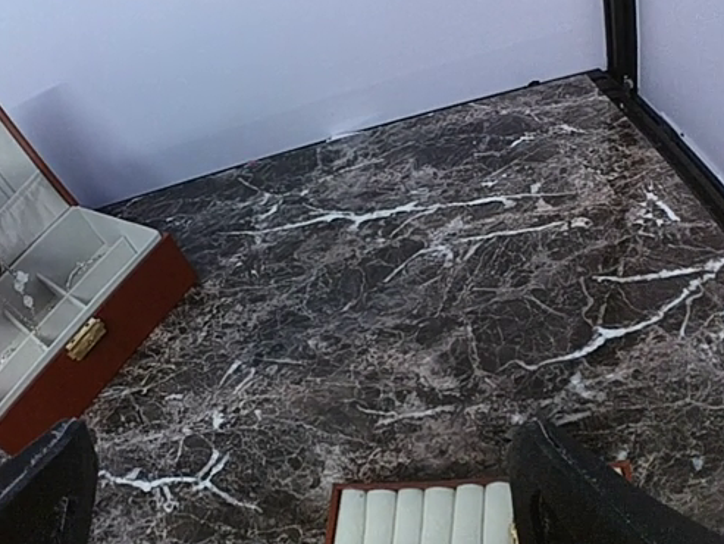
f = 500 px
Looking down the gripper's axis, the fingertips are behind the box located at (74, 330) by 218 mm.
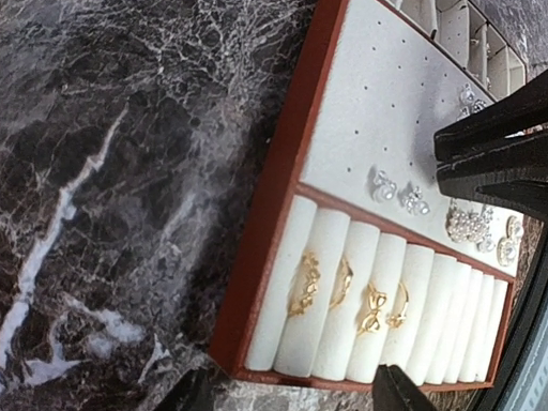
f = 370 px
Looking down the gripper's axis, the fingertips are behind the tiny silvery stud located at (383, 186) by 54 mm.
